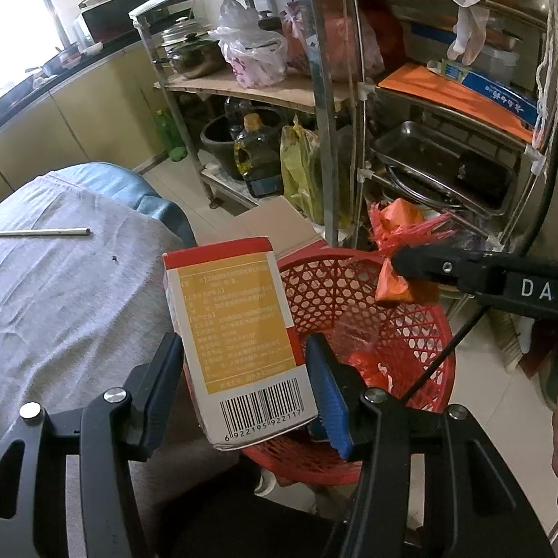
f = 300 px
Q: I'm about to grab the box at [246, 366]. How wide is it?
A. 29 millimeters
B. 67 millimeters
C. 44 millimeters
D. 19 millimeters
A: C
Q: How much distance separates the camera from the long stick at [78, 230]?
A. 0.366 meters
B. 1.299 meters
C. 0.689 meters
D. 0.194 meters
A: A
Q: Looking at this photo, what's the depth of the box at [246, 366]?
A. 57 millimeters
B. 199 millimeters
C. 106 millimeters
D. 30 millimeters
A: C
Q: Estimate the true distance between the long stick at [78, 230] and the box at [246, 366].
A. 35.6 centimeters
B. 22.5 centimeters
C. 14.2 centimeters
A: A
